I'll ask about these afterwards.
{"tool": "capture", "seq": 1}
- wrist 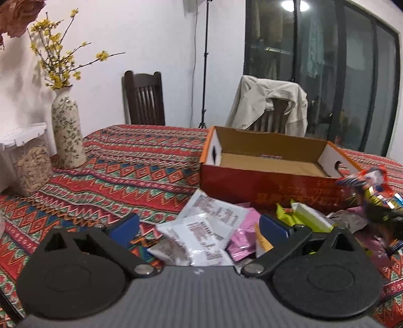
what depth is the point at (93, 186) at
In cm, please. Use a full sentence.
The image puts the point at (93, 186) at a depth of 30.6 centimeters.
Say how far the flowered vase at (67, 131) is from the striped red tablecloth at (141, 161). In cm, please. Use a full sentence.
The distance of the flowered vase at (67, 131) from the striped red tablecloth at (141, 161) is about 19.1 centimeters.
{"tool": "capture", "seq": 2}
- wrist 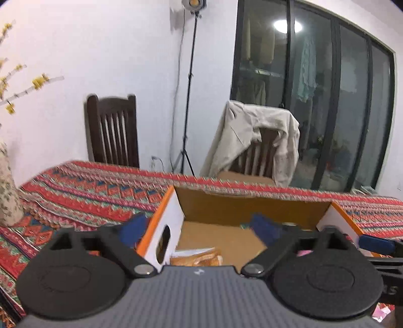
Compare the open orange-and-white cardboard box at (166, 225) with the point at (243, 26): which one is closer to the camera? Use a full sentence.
Between the open orange-and-white cardboard box at (166, 225) and the point at (243, 26), the lens is nearest to the open orange-and-white cardboard box at (166, 225).
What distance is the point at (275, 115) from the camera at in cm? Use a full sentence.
From the viewpoint of this photo, the point at (275, 115) is 106.8 centimeters away.
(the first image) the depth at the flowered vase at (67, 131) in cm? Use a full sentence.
Measured from the camera, the flowered vase at (67, 131) is 33.6 centimeters away.
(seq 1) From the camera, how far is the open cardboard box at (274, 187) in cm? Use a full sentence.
The camera is separated from the open cardboard box at (274, 187) by 26.1 centimeters.
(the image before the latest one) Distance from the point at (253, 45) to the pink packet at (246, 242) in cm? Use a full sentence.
The vector from the pink packet at (246, 242) to the point at (253, 45) has a length of 213.2 centimeters.
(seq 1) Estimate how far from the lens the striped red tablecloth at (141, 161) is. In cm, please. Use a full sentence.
The range from the camera to the striped red tablecloth at (141, 161) is 42.1 centimeters.
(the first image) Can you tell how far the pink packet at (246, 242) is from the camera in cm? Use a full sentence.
From the lens, the pink packet at (246, 242) is about 19.8 centimeters away.
